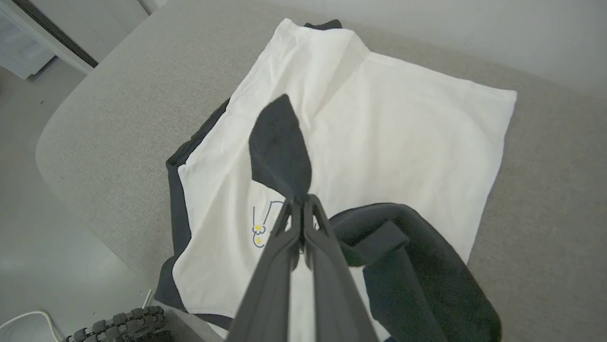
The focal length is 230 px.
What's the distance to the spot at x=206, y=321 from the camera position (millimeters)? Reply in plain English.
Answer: Somewhere near 250mm.
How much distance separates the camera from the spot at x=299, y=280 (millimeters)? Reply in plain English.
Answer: The camera is 238mm from the spot at x=299, y=280.
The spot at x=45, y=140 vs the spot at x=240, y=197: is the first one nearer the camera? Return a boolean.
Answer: False
